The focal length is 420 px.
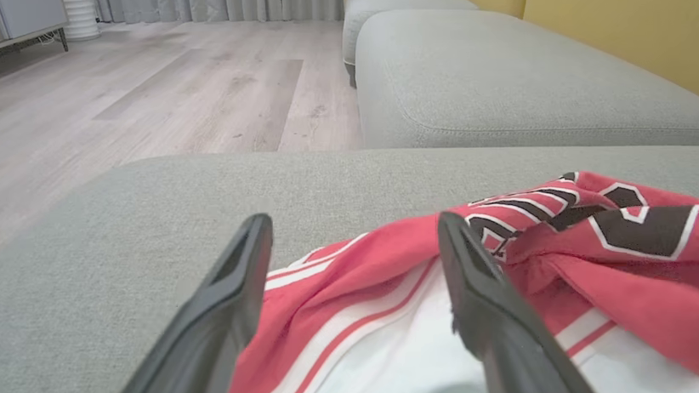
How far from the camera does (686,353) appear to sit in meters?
0.169

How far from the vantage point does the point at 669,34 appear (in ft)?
2.689

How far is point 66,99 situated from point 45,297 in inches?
72.88

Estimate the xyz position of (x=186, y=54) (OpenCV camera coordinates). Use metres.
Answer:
(-0.937, -0.817, 2.391)

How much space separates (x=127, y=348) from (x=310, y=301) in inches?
4.23

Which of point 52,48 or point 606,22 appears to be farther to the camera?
point 52,48

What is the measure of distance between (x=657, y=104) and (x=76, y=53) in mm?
2871

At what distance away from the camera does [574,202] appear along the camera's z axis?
21.2cm

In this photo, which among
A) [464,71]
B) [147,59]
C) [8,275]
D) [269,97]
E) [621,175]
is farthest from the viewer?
[147,59]

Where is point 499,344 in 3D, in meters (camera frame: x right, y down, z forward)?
(0.027, 0.027, 0.074)

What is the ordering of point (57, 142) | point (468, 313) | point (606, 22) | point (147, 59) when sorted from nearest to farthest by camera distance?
point (468, 313)
point (606, 22)
point (57, 142)
point (147, 59)

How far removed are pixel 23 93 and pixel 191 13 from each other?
6.305 ft

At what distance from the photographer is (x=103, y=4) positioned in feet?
10.906

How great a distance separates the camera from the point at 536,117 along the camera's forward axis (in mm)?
601

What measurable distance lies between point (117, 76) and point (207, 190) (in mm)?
2010

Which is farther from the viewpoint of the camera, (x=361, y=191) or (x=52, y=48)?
(x=52, y=48)

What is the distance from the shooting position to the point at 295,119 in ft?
5.000

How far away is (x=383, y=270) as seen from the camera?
193mm

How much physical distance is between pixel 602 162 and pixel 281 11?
3.484 metres

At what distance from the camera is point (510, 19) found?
1323mm

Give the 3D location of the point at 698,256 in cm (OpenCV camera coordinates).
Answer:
(15.6, 2.7, 18.0)

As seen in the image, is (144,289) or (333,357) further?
(144,289)

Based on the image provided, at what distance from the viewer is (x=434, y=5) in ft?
5.556
